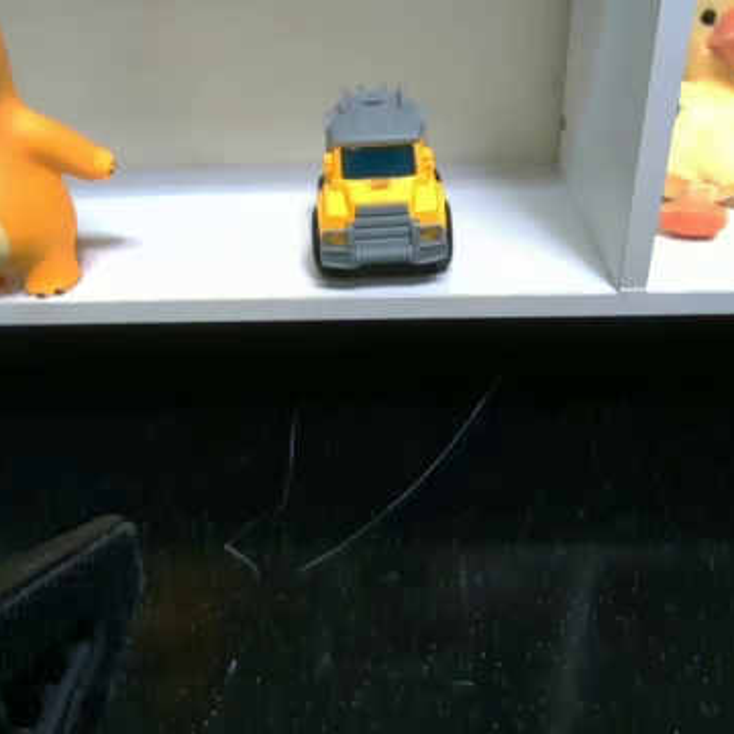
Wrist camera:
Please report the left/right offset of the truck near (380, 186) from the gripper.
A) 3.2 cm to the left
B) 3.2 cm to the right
A) 3.2 cm to the left
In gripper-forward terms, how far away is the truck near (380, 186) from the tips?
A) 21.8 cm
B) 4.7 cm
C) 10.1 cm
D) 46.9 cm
A) 21.8 cm
